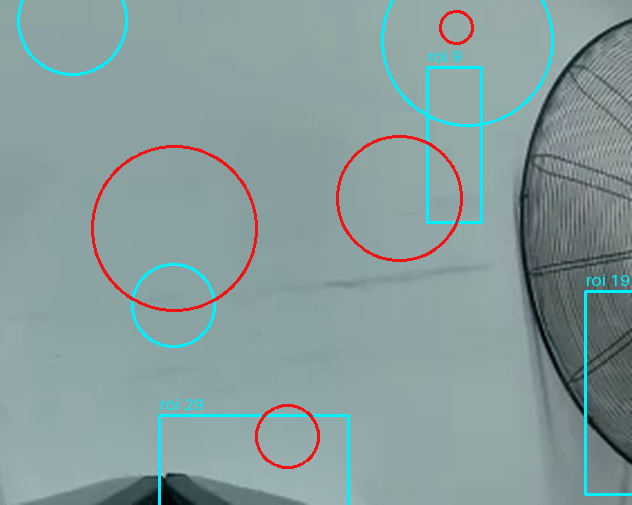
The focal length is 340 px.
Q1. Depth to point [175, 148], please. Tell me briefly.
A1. About 19.9 inches from the camera.

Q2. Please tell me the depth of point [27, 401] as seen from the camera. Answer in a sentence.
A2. The depth is 13.0 inches.

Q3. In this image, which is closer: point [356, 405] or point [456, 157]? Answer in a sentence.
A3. It's point [356, 405].

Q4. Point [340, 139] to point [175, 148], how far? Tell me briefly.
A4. 10.6 inches or so.

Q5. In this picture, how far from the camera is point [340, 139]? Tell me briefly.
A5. Approximately 23.2 inches.

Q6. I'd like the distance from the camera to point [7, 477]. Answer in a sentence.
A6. Its depth is about 11.1 inches.

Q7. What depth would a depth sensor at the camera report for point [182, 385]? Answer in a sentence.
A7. Its depth is about 16.2 inches.

